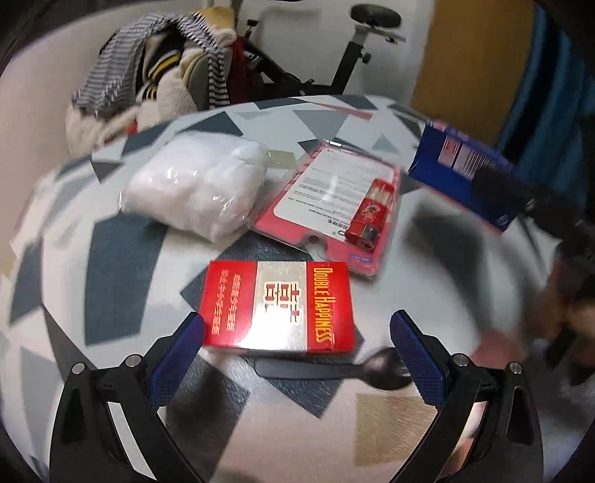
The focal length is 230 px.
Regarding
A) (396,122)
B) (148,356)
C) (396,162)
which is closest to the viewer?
(148,356)

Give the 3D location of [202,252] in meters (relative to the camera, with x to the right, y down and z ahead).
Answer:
(-0.075, 0.004, 0.173)

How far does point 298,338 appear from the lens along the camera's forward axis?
0.369ft

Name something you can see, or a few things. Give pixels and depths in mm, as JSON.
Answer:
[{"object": "black plastic spoon", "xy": [335, 370], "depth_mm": 125}, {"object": "red lighter", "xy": [370, 214], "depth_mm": 173}, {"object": "red cigarette pack", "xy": [277, 305], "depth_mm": 123}]

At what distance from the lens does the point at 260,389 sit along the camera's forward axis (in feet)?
0.381

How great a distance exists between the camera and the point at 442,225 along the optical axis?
204 millimetres

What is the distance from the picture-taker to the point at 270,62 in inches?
30.16

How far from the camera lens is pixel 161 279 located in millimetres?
155

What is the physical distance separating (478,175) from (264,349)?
15.5cm

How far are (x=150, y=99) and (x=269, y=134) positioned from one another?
47.8 centimetres

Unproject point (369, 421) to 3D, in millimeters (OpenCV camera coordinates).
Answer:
(45, 107, 104)

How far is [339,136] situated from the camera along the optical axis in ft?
0.998

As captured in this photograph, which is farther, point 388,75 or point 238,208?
point 388,75

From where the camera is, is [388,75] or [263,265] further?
[388,75]

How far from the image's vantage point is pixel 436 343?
7.6 centimetres

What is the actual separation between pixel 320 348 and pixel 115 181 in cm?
32.1

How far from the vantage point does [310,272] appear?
0.136m
